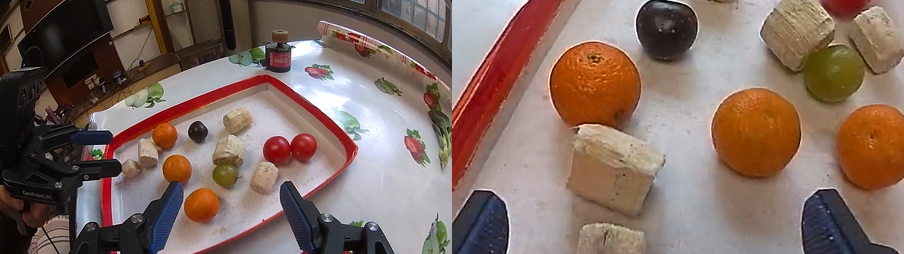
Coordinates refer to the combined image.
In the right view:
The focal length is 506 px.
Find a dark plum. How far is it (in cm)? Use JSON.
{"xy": [667, 29], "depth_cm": 22.0}
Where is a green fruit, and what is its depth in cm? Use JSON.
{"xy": [833, 73], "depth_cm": 21.6}
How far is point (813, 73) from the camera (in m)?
0.221
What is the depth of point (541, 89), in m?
0.216
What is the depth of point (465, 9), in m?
0.243
